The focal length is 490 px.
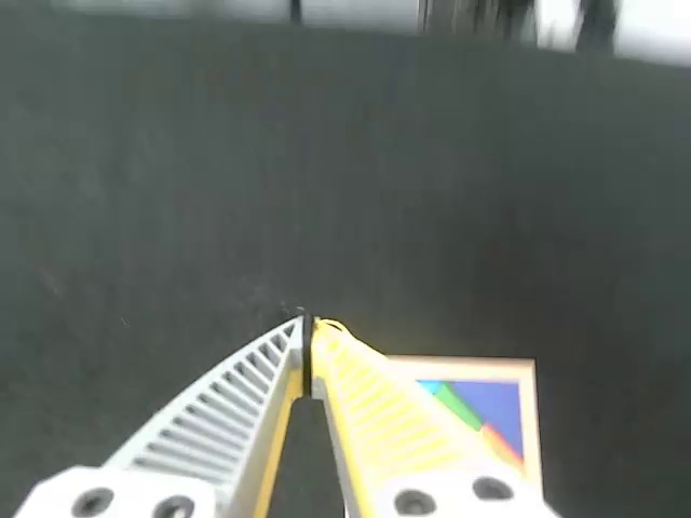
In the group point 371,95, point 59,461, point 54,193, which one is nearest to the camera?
point 59,461

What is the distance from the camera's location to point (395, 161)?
1.176ft

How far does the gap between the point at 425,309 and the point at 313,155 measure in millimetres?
135

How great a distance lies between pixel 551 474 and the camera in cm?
31.4

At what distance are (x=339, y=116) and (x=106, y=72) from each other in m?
0.173

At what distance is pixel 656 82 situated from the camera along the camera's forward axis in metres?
0.391

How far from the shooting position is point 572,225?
356 mm

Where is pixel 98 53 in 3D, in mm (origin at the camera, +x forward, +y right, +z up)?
(364, -173, 147)

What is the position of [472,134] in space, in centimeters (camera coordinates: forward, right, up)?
(36.8, 10.3, 8.8)

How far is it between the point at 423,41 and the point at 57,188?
0.951 ft

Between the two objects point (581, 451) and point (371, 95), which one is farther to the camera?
point (371, 95)

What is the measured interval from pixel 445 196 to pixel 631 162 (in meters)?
0.147

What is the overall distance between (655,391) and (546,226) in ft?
0.432

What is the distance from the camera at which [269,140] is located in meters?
0.356

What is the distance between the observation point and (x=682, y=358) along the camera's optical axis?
33.9cm

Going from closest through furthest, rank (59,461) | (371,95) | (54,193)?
(59,461)
(54,193)
(371,95)

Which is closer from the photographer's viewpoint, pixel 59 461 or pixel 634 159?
pixel 59 461

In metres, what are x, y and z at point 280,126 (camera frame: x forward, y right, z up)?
(0.359, -0.039, 0.092)

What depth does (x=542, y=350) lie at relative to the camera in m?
0.333

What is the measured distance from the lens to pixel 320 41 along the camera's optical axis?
0.379 meters

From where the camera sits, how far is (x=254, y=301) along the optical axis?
32.7 cm

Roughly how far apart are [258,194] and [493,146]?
17.8 cm

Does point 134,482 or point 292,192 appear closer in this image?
point 134,482
